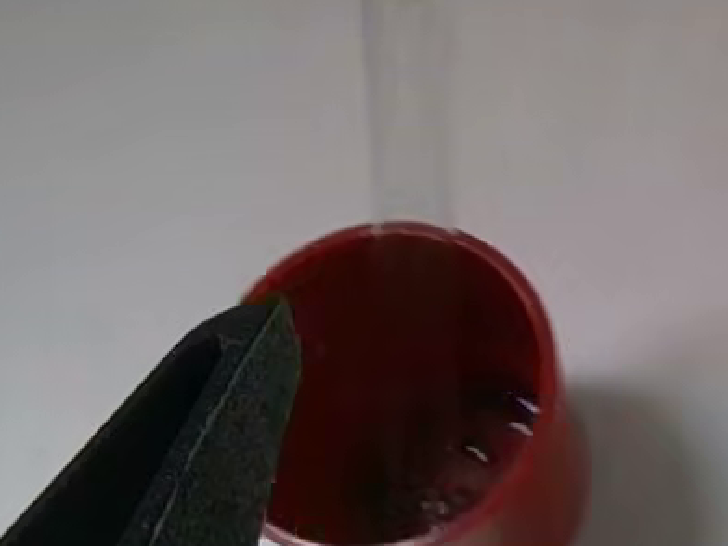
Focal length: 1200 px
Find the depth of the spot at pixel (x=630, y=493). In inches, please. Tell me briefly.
The spot at pixel (x=630, y=493) sits 13.4 in from the camera.
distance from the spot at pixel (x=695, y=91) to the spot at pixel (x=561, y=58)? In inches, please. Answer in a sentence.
In the real scene, the spot at pixel (x=695, y=91) and the spot at pixel (x=561, y=58) are separated by 1.9 in, point to point.
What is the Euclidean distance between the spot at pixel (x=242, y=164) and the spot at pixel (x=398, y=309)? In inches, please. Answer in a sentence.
From the spot at pixel (x=242, y=164) to the spot at pixel (x=398, y=309) it is 5.3 in.
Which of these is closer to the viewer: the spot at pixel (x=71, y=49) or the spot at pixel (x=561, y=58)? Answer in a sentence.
Of the spot at pixel (x=71, y=49) and the spot at pixel (x=561, y=58), the lower depth value goes to the spot at pixel (x=561, y=58).
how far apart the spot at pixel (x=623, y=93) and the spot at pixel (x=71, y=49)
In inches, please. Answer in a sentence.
A string stretched from the spot at pixel (x=623, y=93) to the spot at pixel (x=71, y=49) would measure 8.1 in.
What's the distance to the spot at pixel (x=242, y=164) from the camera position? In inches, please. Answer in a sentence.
From the viewpoint of this photo, the spot at pixel (x=242, y=164) is 17.2 in away.
